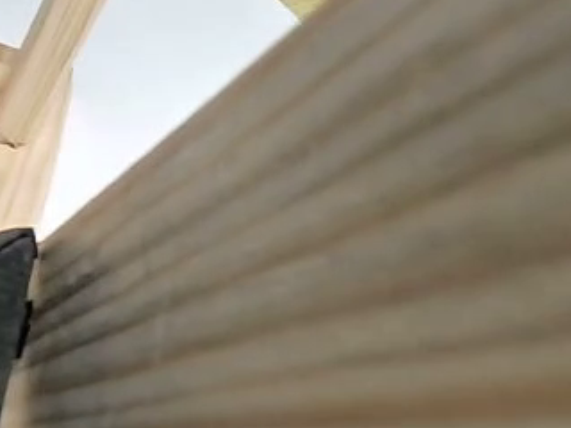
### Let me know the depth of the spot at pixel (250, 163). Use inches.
about 2.8 inches

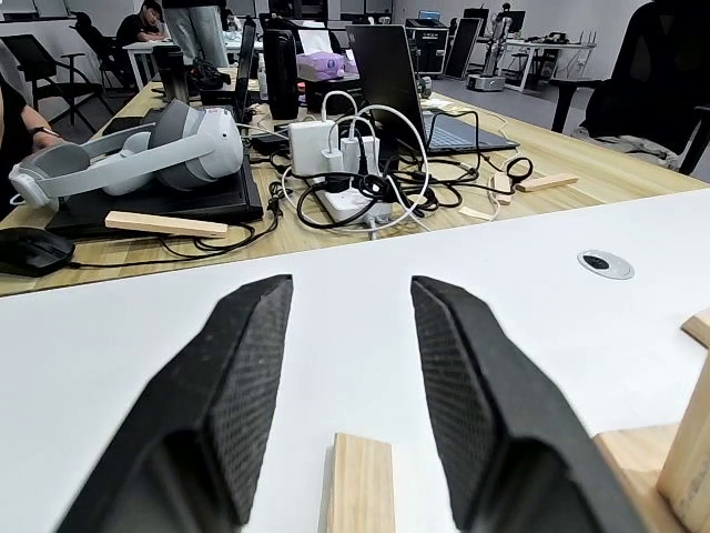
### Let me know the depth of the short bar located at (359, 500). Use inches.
about 7.8 inches

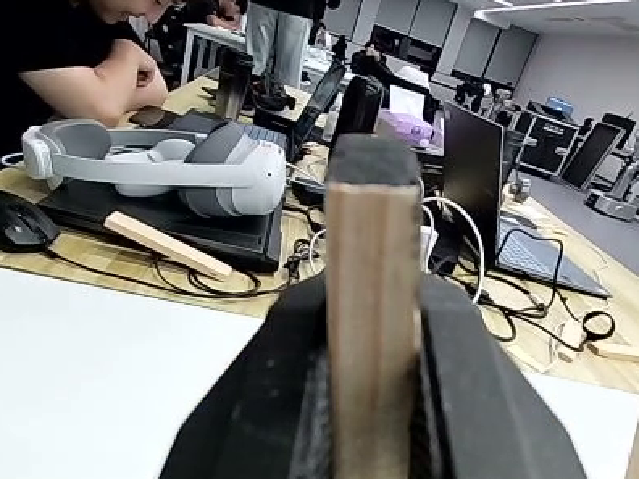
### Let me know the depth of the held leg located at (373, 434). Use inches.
about 2.8 inches

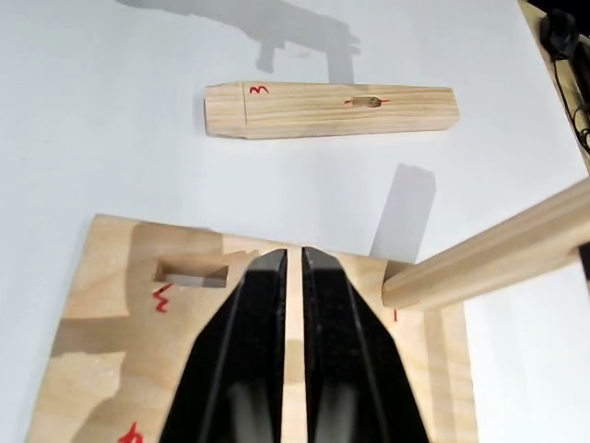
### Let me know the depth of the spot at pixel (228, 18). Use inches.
about 9.4 inches

